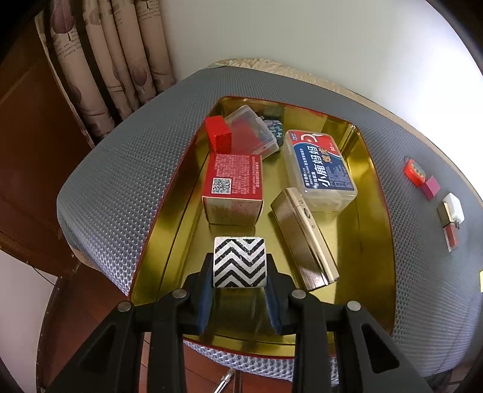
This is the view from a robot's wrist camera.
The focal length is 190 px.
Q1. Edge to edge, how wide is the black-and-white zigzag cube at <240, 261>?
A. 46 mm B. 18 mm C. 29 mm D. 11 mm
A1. C

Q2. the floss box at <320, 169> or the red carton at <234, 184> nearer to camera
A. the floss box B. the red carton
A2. B

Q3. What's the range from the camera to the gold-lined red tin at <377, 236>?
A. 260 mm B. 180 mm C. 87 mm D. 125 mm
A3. D

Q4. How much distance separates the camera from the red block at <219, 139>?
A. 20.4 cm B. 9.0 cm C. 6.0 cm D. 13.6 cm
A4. D

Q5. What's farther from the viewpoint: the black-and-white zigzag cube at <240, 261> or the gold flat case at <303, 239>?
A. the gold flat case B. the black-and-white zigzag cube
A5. A

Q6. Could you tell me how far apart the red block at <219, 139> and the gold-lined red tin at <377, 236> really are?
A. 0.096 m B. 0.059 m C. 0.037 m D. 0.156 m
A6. D

